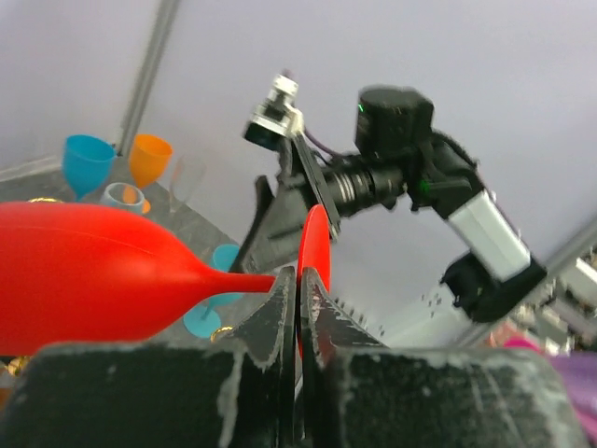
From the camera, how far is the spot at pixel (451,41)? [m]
0.687 metres
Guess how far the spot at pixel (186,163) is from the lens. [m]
0.716 metres
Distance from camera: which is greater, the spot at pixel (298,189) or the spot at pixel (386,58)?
The spot at pixel (386,58)
